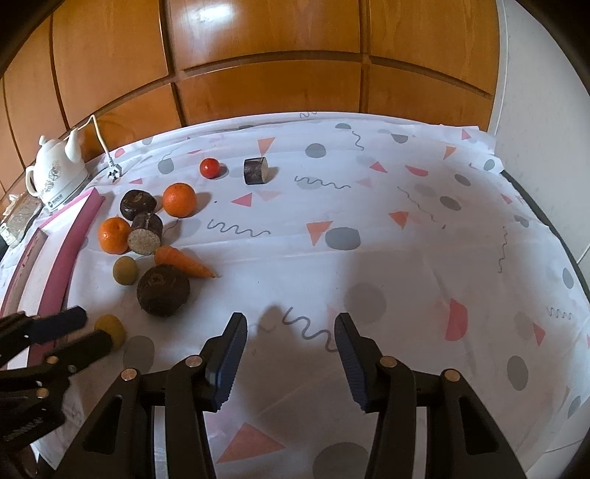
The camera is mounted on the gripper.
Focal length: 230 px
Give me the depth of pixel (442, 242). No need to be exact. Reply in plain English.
Along the camera's viewing axis, pixel (442, 242) is 19 centimetres out.
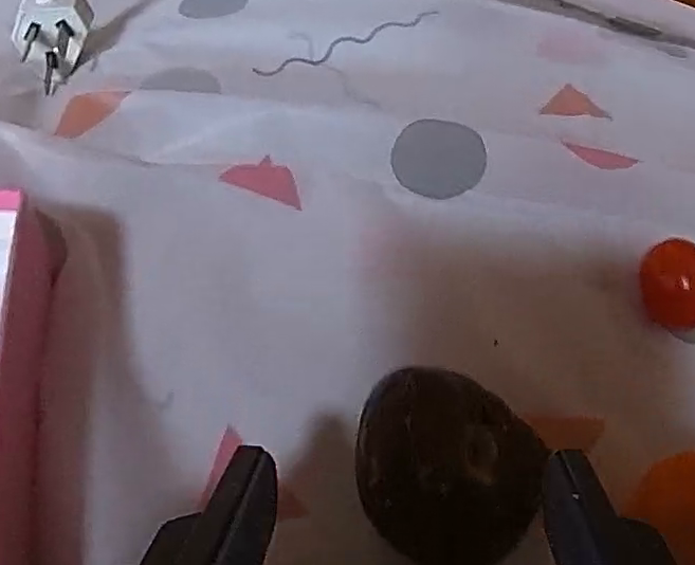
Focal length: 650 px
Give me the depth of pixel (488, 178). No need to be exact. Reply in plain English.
Along the camera's viewing axis, pixel (488, 178) is 21 centimetres out.
